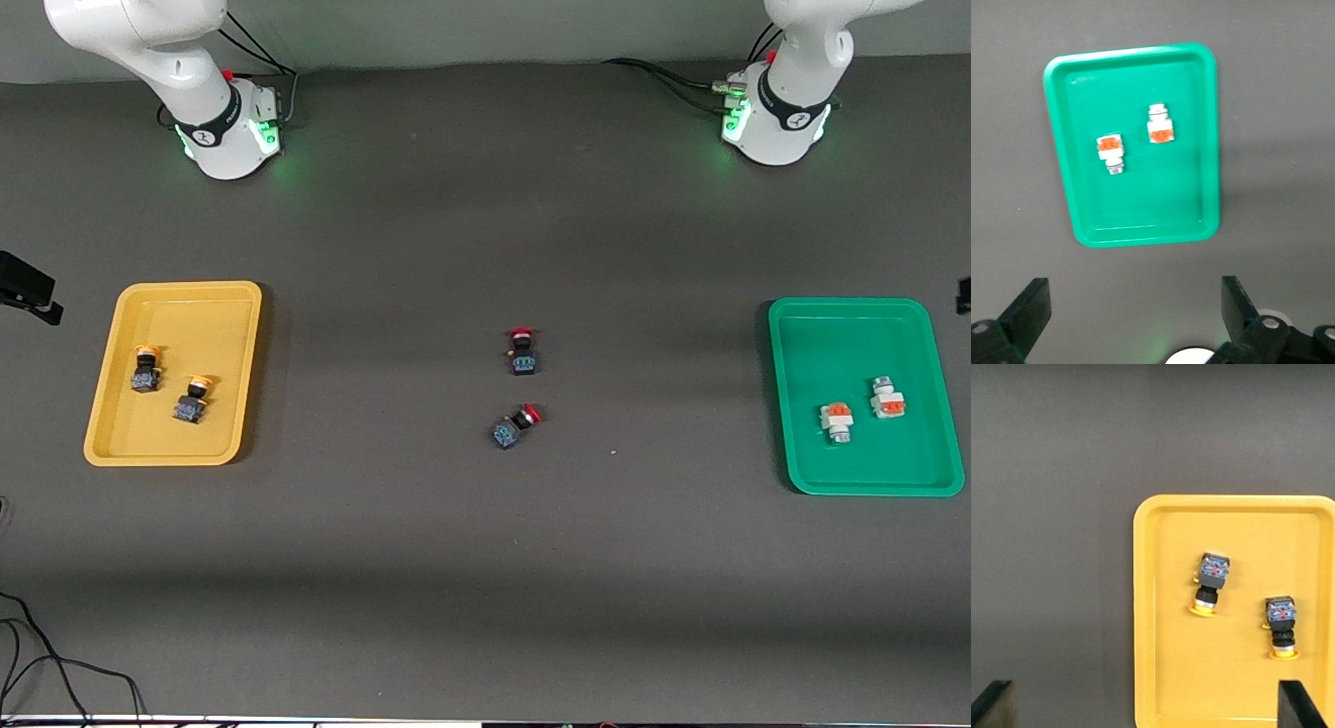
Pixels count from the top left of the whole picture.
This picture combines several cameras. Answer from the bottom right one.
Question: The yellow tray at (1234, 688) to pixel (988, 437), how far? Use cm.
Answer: Roughly 48 centimetres.

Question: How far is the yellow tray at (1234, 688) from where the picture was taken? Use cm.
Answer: Approximately 61 centimetres.

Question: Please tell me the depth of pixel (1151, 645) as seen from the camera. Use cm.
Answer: I'd estimate 60 centimetres.

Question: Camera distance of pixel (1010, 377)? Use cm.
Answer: Close to 59 centimetres.

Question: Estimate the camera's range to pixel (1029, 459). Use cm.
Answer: 60 centimetres from the camera.

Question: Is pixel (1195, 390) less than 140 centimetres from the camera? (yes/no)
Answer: Yes

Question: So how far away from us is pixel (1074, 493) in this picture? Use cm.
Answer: It's 60 centimetres away.

